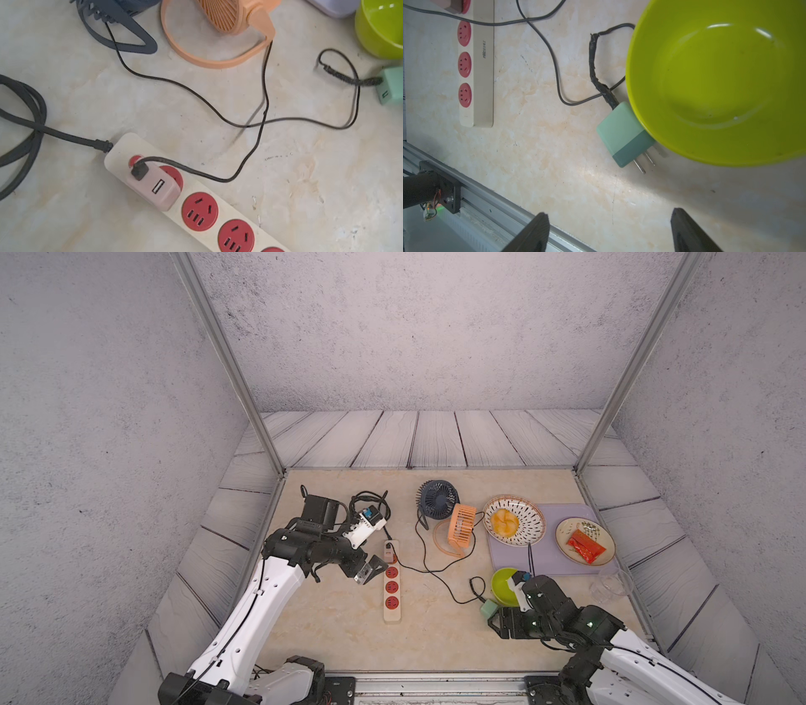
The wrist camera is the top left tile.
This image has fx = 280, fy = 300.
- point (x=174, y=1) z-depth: 38 centimetres
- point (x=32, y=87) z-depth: 35 centimetres
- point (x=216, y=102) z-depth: 34 centimetres
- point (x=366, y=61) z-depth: 36 centimetres
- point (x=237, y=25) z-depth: 30 centimetres
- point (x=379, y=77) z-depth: 33 centimetres
